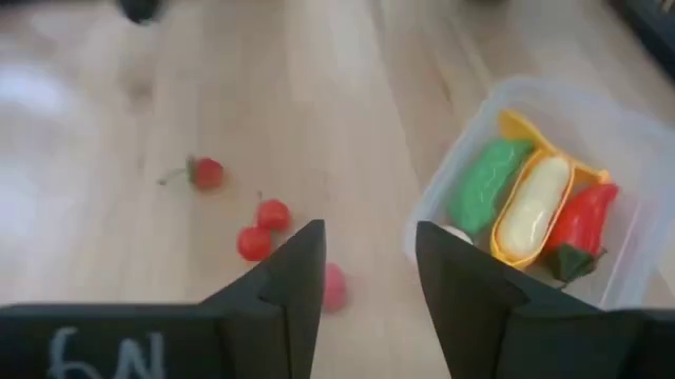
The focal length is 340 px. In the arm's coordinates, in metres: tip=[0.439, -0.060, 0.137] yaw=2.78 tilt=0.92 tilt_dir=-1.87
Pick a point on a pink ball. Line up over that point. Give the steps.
Pink ball: at (335, 284)
Going straight down, the gripper lands at: (369, 329)
Gap right in the image ≈ -0.021 m
Gap up in the image ≈ 0.025 m
Image right, in the arm's axes = (cos(yaw), sin(yaw)) = (cos(2.78), sin(2.78)) = (-0.935, 0.354)
Image up, in the arm's axes = (-sin(yaw), cos(yaw)) = (-0.354, -0.935)
Move = gap right × image right + gap up × image up = -0.021 × (-0.935, 0.354) + 0.025 × (-0.354, -0.935) = (0.011, -0.031) m
New position = tip + move = (0.439, -0.060) + (0.011, -0.031) = (0.450, -0.091) m
Length of the move = √(0.011² + (-0.031)²) = 0.033 m
Lined up before the move (within 0.02 m)? 0.033 ≥ 0.02, so no
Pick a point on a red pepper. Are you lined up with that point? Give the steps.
Red pepper: at (573, 252)
Going straight down, the gripper lands at: (369, 329)
Gap right in the image ≈ 0.132 m
Gap up in the image ≈ 0.039 m
Image right, in the arm's axes = (cos(yaw), sin(yaw)) = (cos(2.78), sin(2.78)) = (-0.935, 0.354)
Image up, in the arm's axes = (-sin(yaw), cos(yaw)) = (-0.354, -0.935)
Move = gap right × image right + gap up × image up = 0.132 × (-0.935, 0.354) + 0.039 × (-0.354, -0.935) = (-0.137, 0.010) m
New position = tip + move = (0.439, -0.060) + (-0.137, 0.010) = (0.302, -0.050) m
Length of the move = √((-0.137)² + 0.010²) = 0.137 m
Lined up (within 0.02 m)? 0.137 ≥ 0.02, so no
